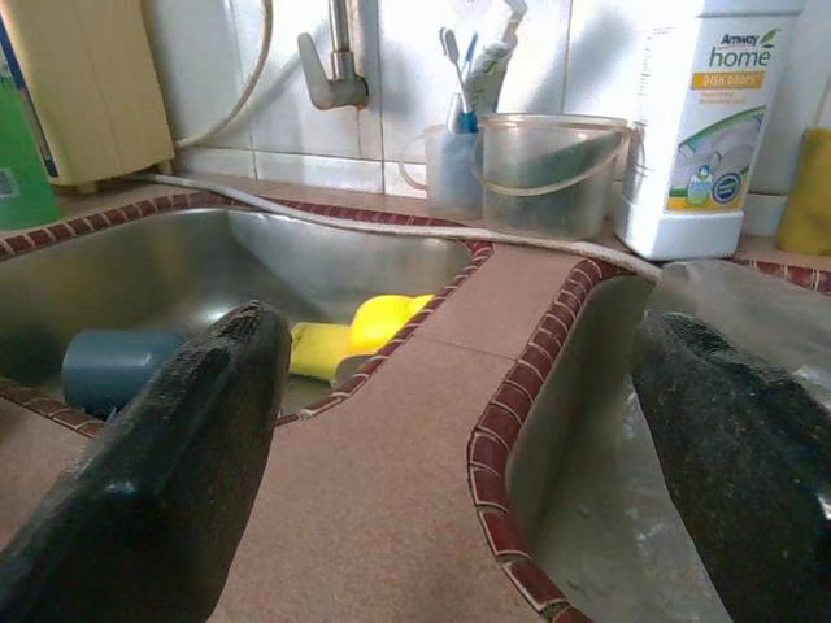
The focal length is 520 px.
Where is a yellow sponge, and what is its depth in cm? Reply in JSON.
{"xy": [806, 221], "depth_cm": 38.4}
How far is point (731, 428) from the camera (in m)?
0.07
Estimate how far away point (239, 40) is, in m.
0.58
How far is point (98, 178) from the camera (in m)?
0.57
